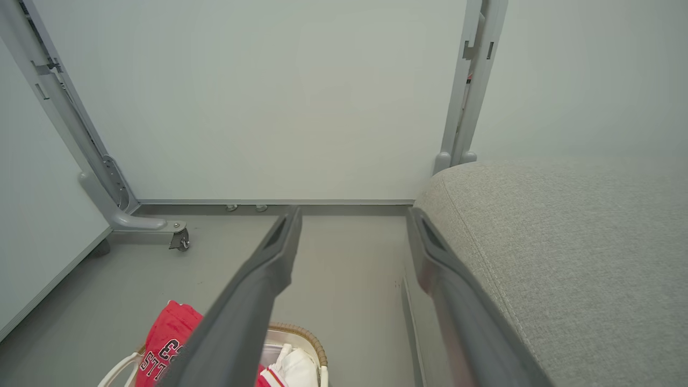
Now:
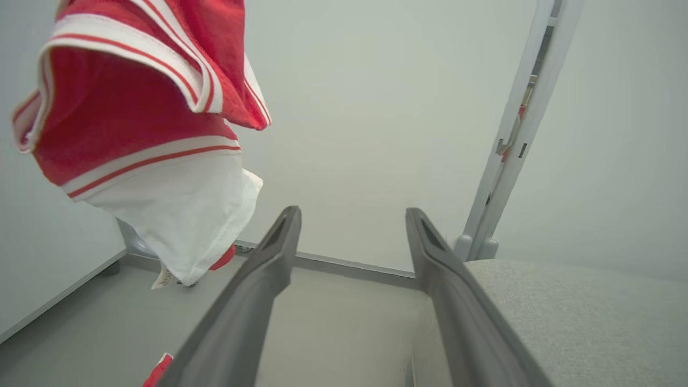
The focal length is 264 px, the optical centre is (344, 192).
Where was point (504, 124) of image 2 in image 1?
[468, 24]
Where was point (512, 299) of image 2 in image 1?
[484, 190]
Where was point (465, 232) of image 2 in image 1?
[443, 149]
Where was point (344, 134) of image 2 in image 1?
[302, 64]
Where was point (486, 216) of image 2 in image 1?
[461, 129]
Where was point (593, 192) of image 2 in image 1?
[564, 85]
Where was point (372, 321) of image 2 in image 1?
[364, 249]
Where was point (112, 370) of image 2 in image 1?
[123, 336]
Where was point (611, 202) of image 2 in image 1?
[583, 93]
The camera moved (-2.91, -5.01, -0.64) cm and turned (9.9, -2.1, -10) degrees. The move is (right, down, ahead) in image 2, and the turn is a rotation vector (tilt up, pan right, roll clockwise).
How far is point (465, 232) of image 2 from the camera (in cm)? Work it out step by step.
Same point in image 1: (443, 149)
Lens distortion: small
With the camera's turn undone = (443, 149) rotated by (-9.9, 2.1, 10) degrees = (455, 213)
Parallax in y = 213 − 232 = -19 px
Pixels from centre = 213 − 192 = 21 px
Depth = (focal length × move down − pixels from centre × move ahead) / parallax = (264 × (-5.01) − 21 × (-0.64)) / (-19) = (-1322.64 − (-13.44)) / (-19) = -1309.2 / (-19) = 68.9 cm
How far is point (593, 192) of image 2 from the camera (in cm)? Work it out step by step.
Same point in image 1: (564, 85)
Lens distortion: too large to triangulate
Depth by eye ≈ 58.9 cm
